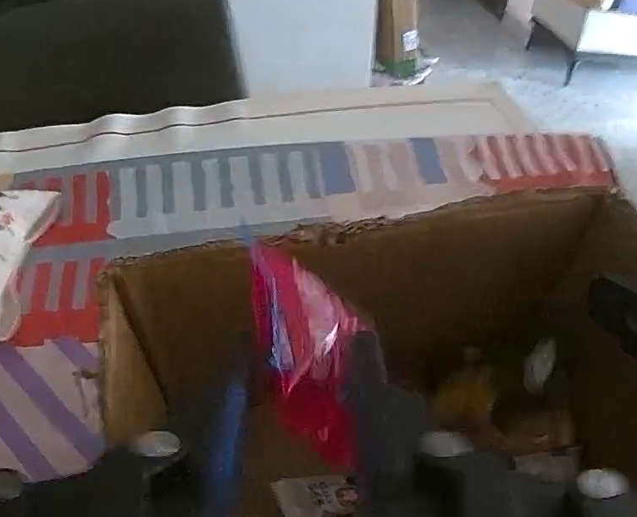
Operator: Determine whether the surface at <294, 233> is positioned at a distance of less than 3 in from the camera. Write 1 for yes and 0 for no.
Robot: 0
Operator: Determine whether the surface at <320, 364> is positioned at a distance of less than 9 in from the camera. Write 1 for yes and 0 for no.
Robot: 1
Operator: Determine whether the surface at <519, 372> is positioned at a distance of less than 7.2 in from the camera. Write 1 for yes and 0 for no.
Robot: 0
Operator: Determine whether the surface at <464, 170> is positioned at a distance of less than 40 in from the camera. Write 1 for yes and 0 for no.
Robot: 1
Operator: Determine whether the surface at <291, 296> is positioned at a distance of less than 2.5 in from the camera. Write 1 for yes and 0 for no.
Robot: 0
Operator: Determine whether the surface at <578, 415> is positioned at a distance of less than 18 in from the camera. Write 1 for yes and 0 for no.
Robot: 1
